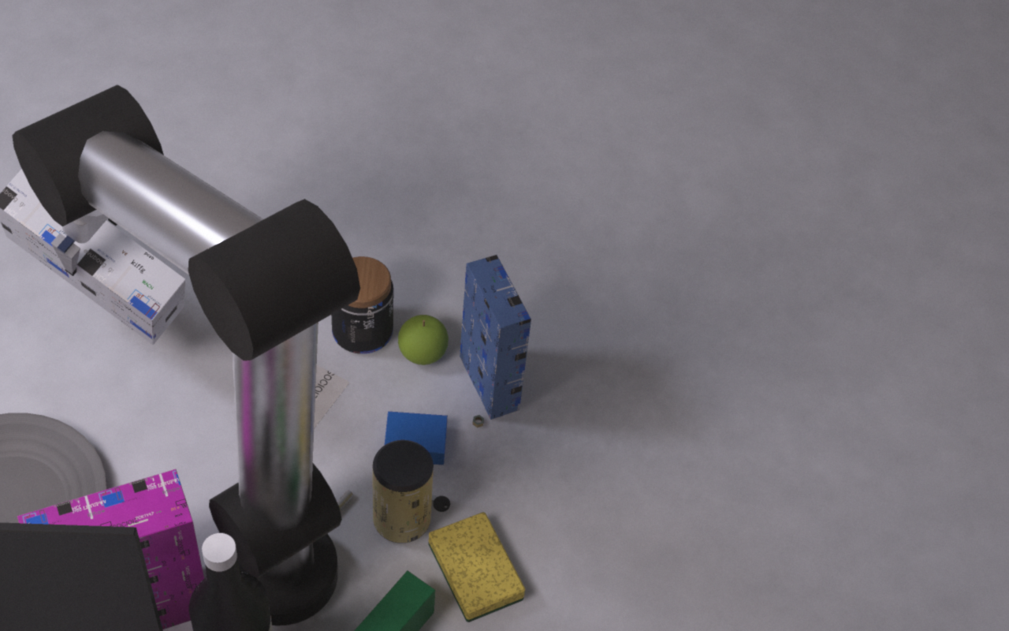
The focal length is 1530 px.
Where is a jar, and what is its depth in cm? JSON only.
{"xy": [368, 312], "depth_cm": 181.9}
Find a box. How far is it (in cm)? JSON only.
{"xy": [98, 264], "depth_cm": 163.4}
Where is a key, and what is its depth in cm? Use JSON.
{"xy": [441, 503], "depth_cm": 176.7}
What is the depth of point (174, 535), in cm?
151.2
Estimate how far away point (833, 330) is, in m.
1.96
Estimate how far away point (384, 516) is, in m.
1.69
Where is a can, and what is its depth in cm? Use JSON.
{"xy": [402, 490], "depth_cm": 164.0}
